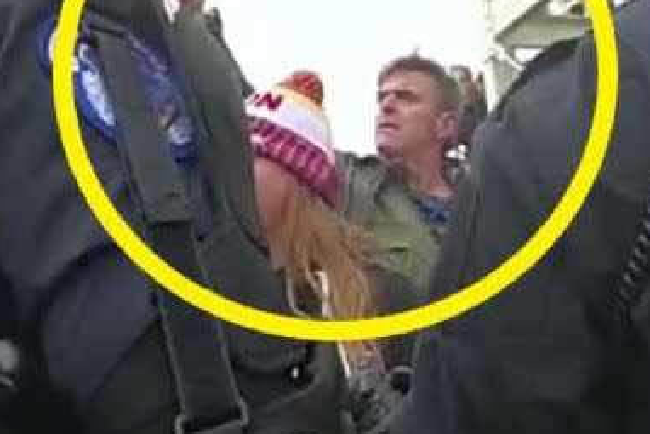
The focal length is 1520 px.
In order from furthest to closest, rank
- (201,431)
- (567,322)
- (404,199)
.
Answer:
(404,199) → (567,322) → (201,431)

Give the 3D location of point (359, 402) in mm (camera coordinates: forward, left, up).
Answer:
(2077, -47, -251)

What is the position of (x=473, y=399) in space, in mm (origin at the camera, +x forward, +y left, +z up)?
(1674, -163, -199)

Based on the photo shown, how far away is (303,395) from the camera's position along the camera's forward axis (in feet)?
4.53

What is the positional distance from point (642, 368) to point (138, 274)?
0.62 metres

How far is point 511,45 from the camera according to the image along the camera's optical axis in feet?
23.1

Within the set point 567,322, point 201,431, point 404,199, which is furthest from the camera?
point 404,199

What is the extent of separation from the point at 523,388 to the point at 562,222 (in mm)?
186

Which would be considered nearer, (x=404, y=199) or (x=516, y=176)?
(x=516, y=176)

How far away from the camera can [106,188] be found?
1343 mm

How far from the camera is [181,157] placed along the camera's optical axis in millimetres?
1407

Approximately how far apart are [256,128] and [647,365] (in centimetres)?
126

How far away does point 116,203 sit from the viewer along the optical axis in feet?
4.39

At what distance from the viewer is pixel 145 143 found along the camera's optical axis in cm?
135

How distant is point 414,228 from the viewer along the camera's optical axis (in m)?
3.41

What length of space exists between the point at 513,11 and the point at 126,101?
563 cm

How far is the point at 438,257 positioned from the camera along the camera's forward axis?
1.81m

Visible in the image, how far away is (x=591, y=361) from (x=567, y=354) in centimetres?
3

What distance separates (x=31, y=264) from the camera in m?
1.35

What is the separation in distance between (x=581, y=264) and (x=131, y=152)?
21.3 inches

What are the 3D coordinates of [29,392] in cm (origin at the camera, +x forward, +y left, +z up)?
(140, 27, -16)

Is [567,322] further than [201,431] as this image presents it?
Yes
